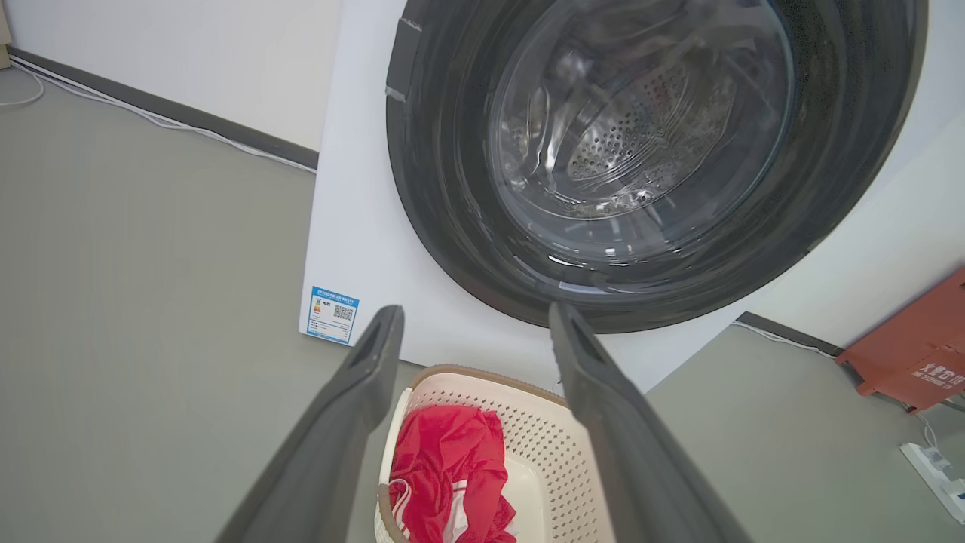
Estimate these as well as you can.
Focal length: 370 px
Please say whether the blue-framed label at [333, 308] is narrow enough for gripper fingers that open to 5 cm. (Y/N)

N

To drag the basket at [554, 489] across to the blue-framed label at [333, 308], does it go up or down in the image?

up

In terms of the image's left and right, which way does the white appliance at [373, 268] go to reach the basket at [554, 489]?

right

With the basket at [554, 489] as the reference, is the white appliance at [373, 268] down or up on screen?

up

